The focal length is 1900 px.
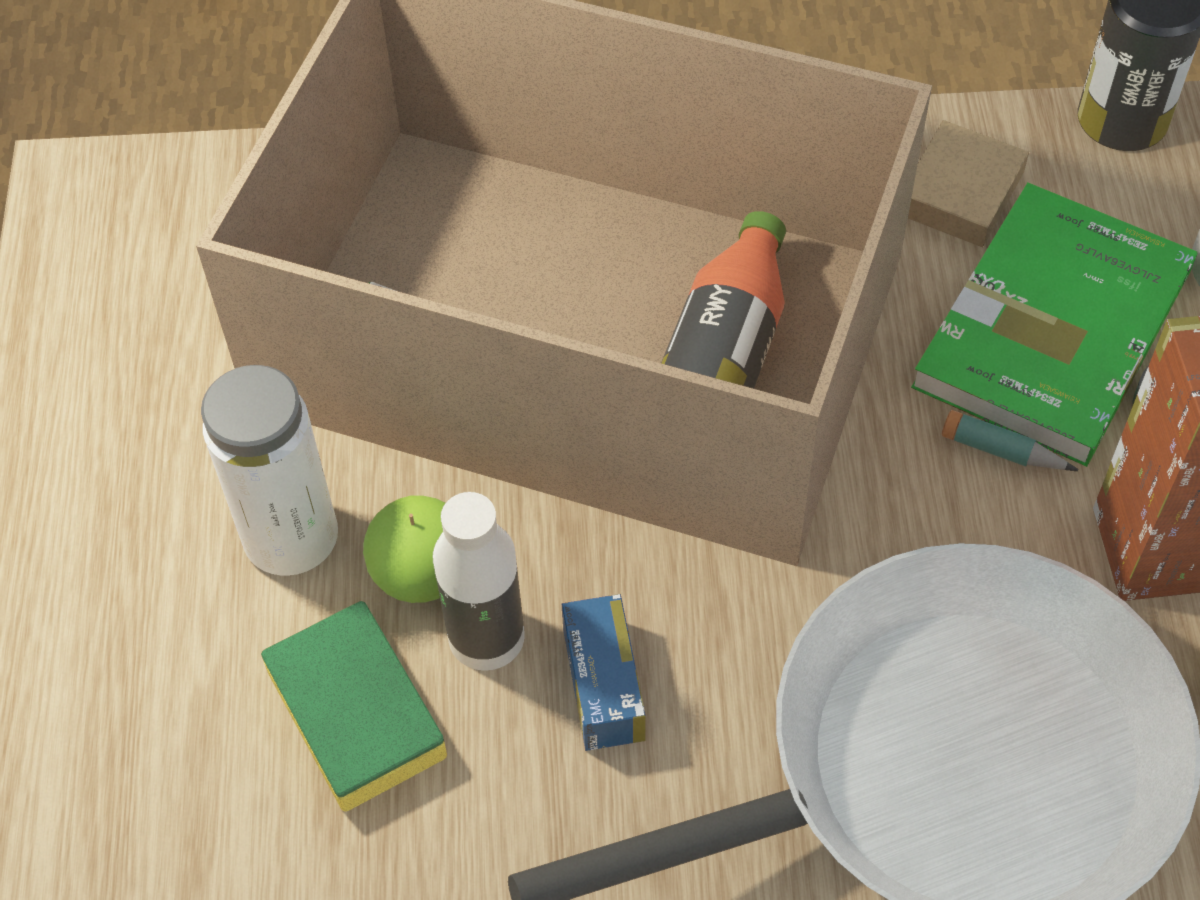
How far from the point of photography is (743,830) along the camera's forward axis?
1048mm

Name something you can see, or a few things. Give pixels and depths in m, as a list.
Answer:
- box (603, 672): 1.115 m
- book (1055, 322): 1.263 m

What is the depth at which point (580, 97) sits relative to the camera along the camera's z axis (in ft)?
4.23

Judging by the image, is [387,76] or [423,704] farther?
[387,76]

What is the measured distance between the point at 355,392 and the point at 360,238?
0.580 ft

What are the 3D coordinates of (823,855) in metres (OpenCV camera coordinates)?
(0.128, 0.233, 1.091)

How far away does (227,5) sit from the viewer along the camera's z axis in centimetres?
261.7

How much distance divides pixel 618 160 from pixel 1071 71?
4.504 ft

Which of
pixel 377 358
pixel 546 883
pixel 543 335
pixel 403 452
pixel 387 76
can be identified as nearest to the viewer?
pixel 546 883

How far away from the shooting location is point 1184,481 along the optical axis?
1.06 metres

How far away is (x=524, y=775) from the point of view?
1121mm

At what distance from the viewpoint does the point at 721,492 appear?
1150 millimetres

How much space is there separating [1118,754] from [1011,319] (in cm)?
30.6

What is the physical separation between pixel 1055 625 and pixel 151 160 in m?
0.72

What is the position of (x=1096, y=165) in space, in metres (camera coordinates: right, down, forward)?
(0.356, -0.204, 1.364)

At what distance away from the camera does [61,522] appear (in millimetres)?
1220

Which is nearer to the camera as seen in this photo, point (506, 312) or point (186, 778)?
point (186, 778)

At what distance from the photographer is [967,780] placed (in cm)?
111.0
